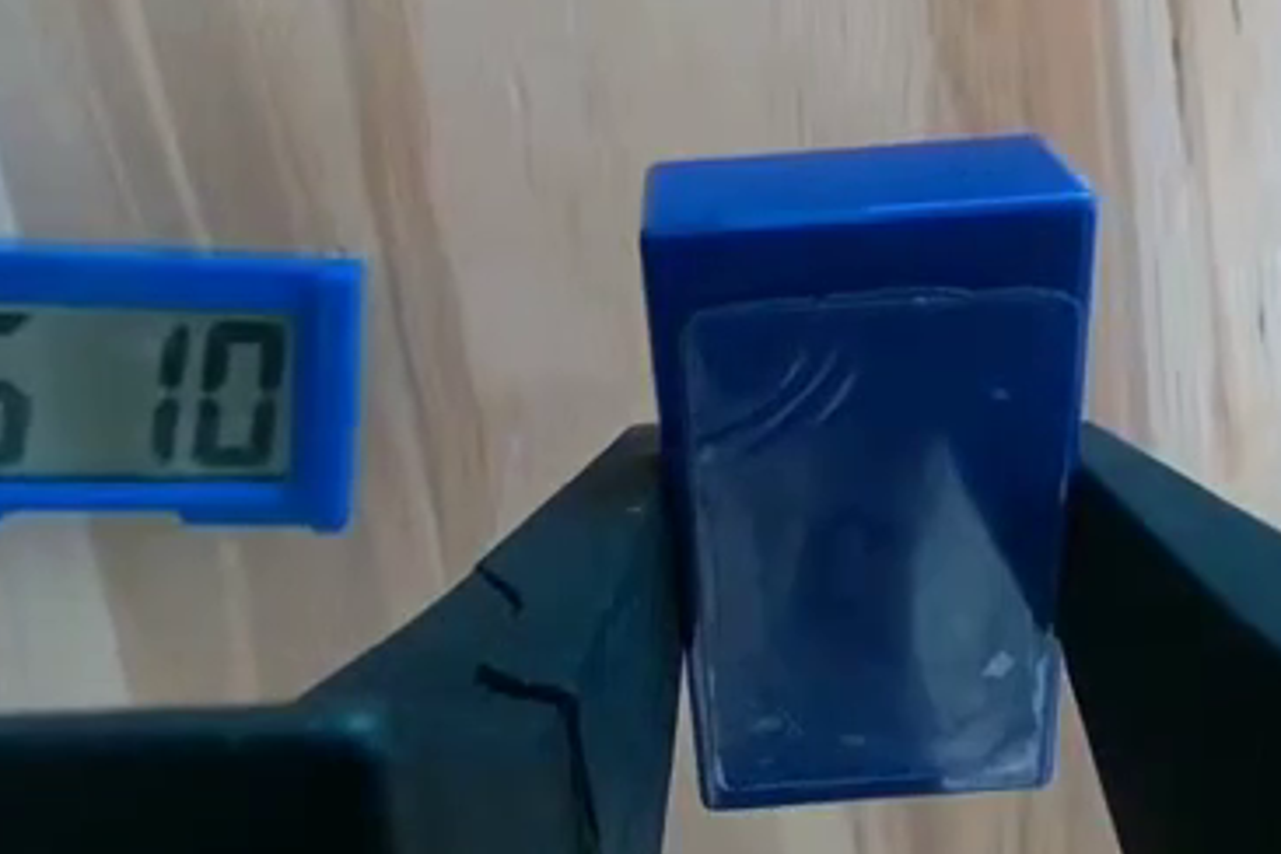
With columns numbered from the right edge, is the column shift that would bring the blue clock to the centre positive or negative?
Negative
Which one, the dark blue block @ x=866, y=274 or the blue clock, is not the leftmost of the two?
The dark blue block
Does the blue clock fail to be nearer the lens than the dark blue block @ x=866, y=274?
Yes
